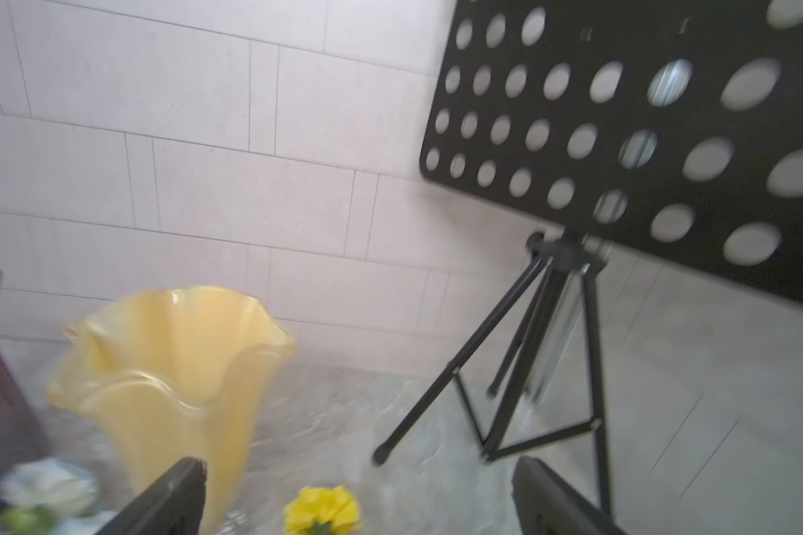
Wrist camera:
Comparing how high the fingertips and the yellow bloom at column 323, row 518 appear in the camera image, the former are higher.
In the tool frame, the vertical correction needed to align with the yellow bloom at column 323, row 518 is 0.264 m down.
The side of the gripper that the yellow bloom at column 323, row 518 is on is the left.
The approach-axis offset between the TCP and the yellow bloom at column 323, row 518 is 0.131 m.
